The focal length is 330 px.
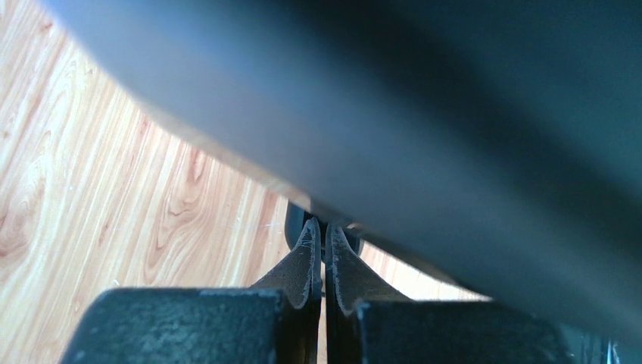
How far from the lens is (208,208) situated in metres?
0.369

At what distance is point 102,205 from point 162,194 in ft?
0.234

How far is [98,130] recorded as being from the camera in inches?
15.46

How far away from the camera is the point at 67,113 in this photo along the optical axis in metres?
0.399

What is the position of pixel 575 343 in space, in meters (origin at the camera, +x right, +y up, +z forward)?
(0.235, -0.149, 0.305)

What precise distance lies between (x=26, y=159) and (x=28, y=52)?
14.4 centimetres

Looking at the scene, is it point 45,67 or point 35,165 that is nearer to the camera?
point 35,165

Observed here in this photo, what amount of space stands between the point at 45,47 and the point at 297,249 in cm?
51.4

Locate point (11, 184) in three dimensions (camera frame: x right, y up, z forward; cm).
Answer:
(-37.4, 0.1, 38.4)

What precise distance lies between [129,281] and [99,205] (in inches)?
3.80

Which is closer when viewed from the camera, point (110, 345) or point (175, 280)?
point (110, 345)

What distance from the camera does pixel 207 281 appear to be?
354 mm

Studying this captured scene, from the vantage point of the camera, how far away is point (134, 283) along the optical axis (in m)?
0.356

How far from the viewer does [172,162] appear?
1.251 feet

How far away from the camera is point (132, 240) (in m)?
0.366

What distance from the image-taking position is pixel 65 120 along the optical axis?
39.7cm

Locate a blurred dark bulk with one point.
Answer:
(454, 114)

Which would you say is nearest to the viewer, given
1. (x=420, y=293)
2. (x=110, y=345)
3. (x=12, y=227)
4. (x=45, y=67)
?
(x=110, y=345)
